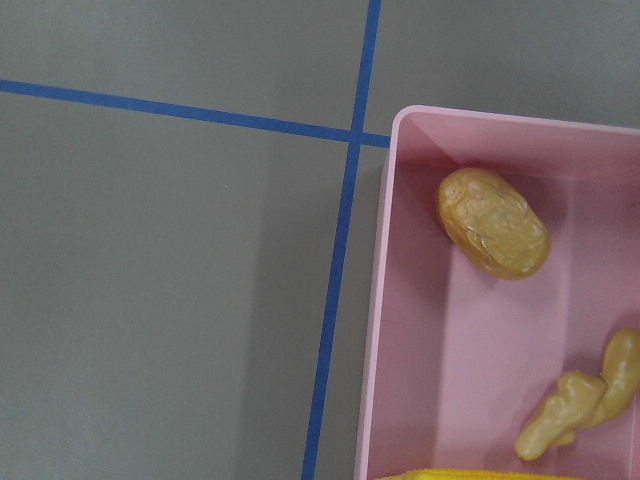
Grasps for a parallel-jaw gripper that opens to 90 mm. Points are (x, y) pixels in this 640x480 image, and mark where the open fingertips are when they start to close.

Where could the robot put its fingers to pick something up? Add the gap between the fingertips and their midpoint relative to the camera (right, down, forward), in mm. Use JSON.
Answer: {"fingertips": [[436, 256], [538, 207]], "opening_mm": 90, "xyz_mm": [131, -9, 366]}

